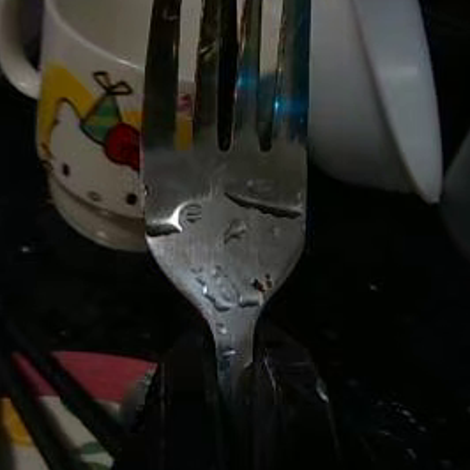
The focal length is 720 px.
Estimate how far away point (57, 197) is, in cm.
27.4
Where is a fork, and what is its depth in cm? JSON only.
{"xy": [227, 205], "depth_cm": 11.6}
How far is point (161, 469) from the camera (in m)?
0.075
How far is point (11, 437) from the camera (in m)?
0.195
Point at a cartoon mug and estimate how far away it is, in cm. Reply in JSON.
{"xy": [85, 85], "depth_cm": 22.0}
